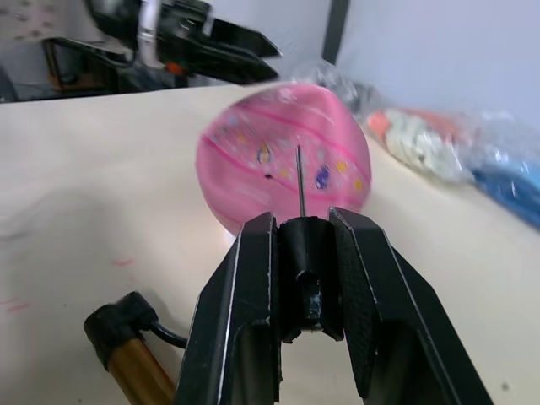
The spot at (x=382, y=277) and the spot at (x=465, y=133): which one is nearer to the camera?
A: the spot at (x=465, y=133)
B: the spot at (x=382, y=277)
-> B: the spot at (x=382, y=277)
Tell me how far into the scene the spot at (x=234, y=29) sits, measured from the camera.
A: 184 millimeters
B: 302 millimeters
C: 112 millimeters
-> B: 302 millimeters
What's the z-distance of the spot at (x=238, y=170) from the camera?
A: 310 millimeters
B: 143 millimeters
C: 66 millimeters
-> A: 310 millimeters
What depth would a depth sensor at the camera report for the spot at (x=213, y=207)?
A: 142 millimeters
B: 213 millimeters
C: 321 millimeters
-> C: 321 millimeters
